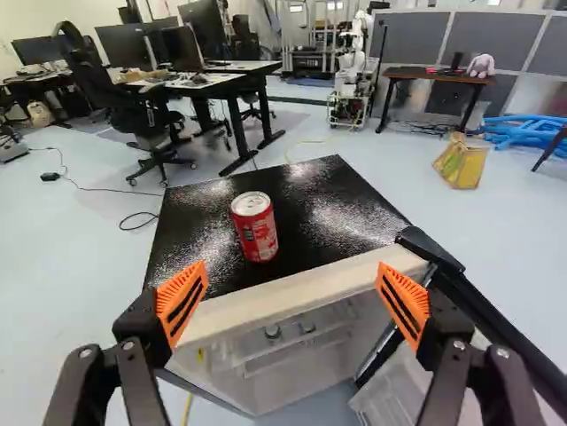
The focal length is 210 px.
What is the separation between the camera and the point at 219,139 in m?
2.83

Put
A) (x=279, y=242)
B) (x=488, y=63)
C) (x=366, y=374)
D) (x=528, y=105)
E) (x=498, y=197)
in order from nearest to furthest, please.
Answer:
(x=279, y=242), (x=366, y=374), (x=498, y=197), (x=488, y=63), (x=528, y=105)

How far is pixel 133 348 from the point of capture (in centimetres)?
10.1

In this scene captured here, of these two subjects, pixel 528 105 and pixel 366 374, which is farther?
pixel 528 105

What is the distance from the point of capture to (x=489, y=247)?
4.372 ft

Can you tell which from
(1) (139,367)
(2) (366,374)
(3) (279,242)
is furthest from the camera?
(2) (366,374)

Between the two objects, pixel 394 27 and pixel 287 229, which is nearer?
pixel 287 229

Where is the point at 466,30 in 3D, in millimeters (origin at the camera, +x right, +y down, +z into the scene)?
(1950, -2109, 2264)

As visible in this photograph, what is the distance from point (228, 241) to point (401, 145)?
2.65 metres

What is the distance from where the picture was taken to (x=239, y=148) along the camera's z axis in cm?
221.5

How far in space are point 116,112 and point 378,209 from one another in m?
2.15

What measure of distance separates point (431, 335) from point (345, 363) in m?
0.88

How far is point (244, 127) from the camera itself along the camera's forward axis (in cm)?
309.8

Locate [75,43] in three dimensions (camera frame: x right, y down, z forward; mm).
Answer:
(-1356, -1107, 1261)

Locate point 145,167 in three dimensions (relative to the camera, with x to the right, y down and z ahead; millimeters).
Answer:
(-1451, -528, 2100)

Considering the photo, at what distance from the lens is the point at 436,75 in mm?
2203

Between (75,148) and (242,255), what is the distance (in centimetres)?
389.4

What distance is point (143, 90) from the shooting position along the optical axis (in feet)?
4.90

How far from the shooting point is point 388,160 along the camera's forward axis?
221.7 cm

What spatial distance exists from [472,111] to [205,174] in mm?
3136

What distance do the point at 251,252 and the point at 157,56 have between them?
2.83 meters

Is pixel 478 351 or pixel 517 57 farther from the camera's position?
pixel 517 57

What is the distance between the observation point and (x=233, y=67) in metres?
1.91
